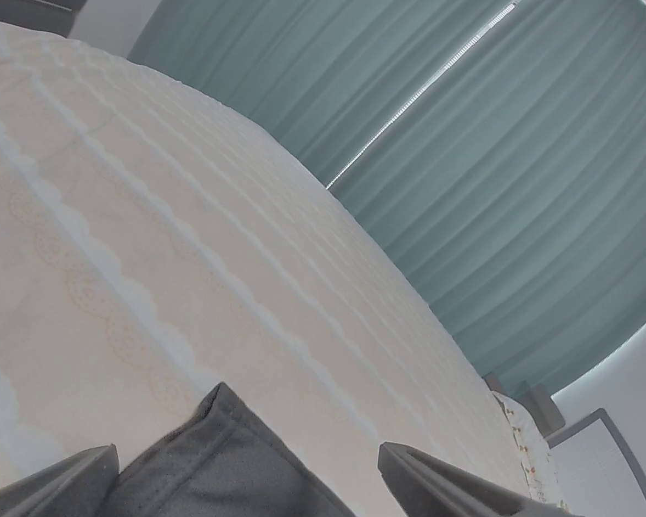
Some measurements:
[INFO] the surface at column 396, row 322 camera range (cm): 47.0
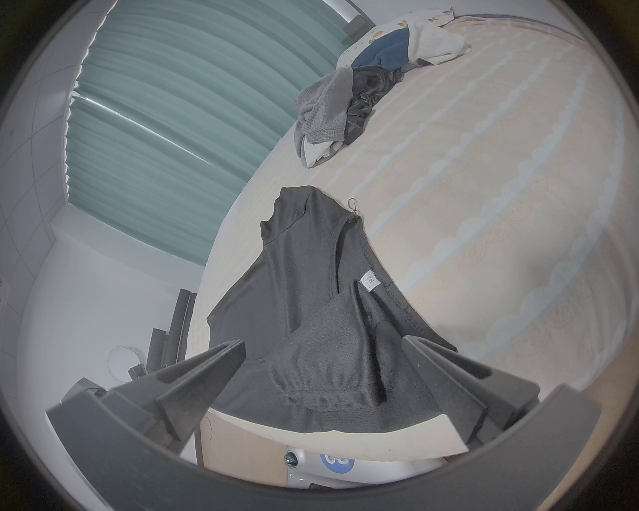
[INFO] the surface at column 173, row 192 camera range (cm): 148.0
